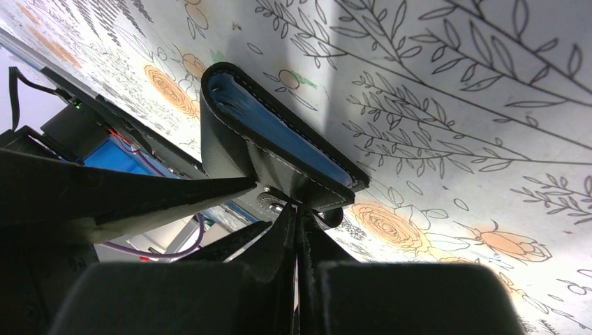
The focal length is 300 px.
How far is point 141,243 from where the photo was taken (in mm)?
732

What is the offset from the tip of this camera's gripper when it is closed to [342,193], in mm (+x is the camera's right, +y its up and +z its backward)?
(17, 10, 34)

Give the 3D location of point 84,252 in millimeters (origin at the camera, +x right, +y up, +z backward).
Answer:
(-91, -35, -127)

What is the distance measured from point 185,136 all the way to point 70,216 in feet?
0.565

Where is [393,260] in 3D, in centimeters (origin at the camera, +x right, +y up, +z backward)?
(5.7, -5.4, -18.1)

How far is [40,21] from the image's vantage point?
0.793ft

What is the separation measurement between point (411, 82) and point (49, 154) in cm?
45.9

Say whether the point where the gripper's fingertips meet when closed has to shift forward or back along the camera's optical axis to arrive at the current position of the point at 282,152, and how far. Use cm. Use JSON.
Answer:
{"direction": "back", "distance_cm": 3.6}

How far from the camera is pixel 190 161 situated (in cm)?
32.5

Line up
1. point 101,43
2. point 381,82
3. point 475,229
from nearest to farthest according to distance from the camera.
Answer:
1. point 381,82
2. point 475,229
3. point 101,43

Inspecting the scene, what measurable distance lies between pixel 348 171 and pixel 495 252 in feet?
0.197

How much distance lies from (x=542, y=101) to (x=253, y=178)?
0.114 m

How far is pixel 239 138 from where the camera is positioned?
0.373 ft

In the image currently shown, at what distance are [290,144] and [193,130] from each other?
0.130m

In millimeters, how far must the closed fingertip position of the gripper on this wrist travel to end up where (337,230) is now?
61

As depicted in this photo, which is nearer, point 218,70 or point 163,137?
point 218,70

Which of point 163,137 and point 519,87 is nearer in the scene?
point 519,87

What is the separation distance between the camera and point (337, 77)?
8.6 centimetres

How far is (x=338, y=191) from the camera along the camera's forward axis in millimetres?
115

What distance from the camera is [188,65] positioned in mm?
138

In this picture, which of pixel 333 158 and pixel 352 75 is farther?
pixel 333 158

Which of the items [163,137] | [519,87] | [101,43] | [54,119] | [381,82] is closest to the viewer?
[519,87]

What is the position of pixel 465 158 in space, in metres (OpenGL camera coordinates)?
(0.044, 0.003, -0.080)

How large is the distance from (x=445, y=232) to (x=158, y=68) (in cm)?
16.3

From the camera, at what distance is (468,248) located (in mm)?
116

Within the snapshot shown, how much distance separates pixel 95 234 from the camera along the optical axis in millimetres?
107

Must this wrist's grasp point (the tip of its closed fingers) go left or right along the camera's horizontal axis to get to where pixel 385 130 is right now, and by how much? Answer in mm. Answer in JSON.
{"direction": "right", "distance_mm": 27}
